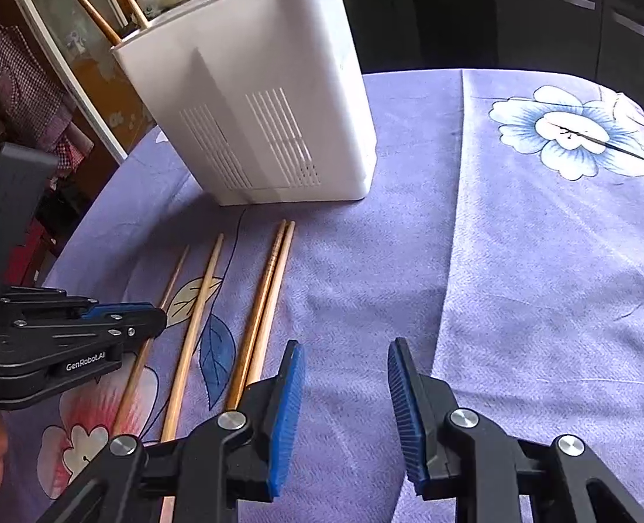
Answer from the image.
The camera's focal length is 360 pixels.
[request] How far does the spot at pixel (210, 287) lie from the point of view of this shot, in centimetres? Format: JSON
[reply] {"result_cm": 24.3}
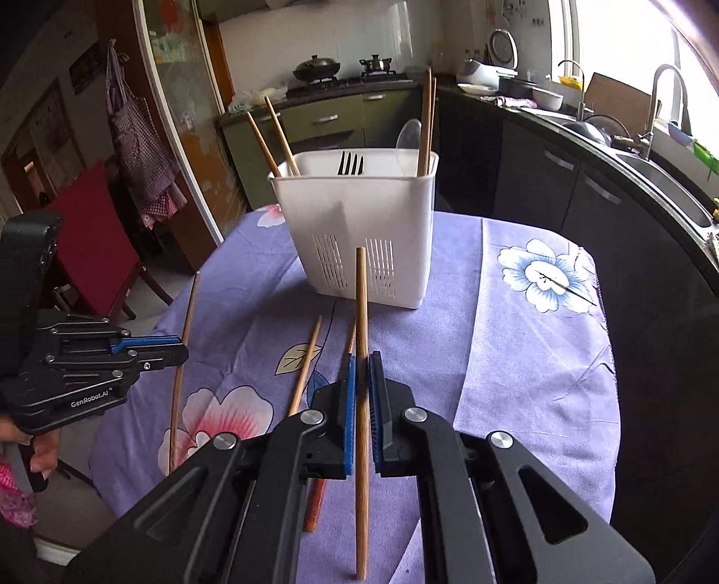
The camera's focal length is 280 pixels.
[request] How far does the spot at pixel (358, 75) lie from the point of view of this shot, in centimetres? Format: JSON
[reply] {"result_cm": 163.6}
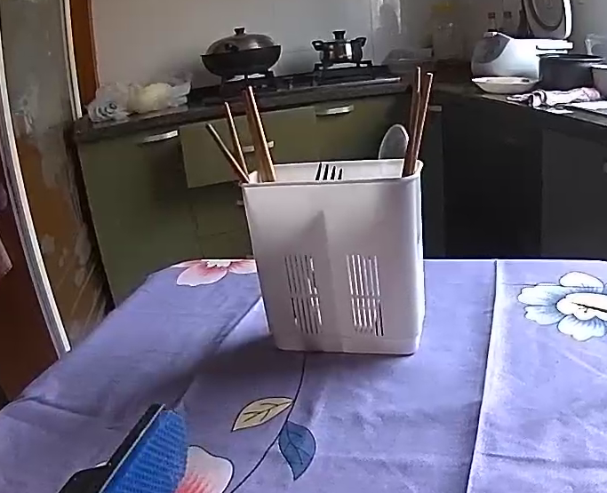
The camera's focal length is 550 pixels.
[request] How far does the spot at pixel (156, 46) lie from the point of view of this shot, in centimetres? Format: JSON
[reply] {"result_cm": 230.3}
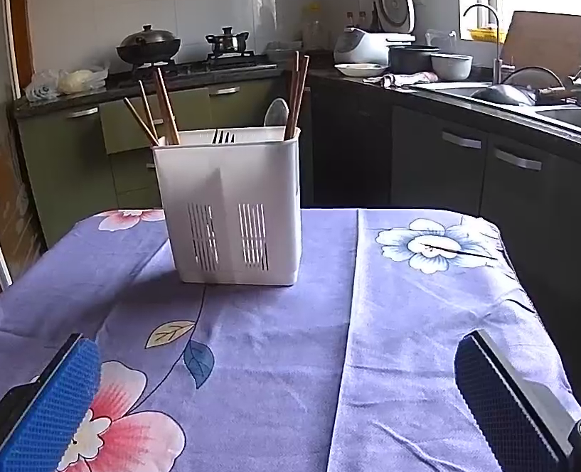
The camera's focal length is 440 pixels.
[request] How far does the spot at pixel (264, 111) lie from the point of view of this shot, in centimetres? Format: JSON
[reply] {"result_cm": 201.0}
